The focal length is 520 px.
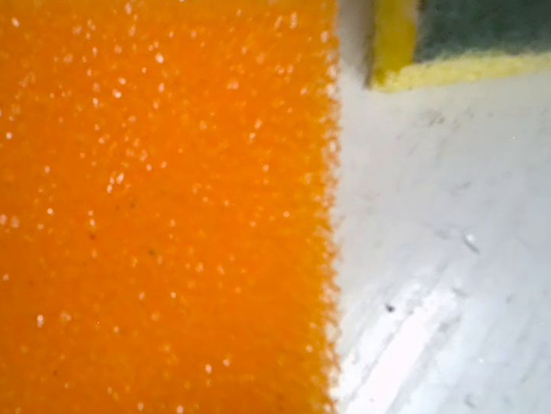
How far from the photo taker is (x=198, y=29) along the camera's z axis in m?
0.083

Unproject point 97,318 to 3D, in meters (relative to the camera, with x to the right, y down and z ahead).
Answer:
(-0.026, 0.016, 0.073)

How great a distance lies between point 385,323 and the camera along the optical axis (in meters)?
0.110

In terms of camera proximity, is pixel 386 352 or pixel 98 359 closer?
pixel 98 359

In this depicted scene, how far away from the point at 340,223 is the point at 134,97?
4.8cm

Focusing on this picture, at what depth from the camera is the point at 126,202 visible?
7.7 cm

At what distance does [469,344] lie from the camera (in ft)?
0.375

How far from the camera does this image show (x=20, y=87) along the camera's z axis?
0.073 meters

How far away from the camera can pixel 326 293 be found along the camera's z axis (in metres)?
0.103

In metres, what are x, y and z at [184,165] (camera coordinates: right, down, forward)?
(-0.014, -0.006, 0.080)

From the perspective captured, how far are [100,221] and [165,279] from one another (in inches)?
0.50

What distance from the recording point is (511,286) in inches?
4.64

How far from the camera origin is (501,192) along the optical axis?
11.9cm

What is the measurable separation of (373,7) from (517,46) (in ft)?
0.085

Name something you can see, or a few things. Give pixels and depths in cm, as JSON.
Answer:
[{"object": "orange-topped sponge", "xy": [120, 271], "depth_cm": 7.5}]

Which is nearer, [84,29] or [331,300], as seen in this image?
[84,29]

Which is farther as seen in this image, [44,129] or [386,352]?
[386,352]
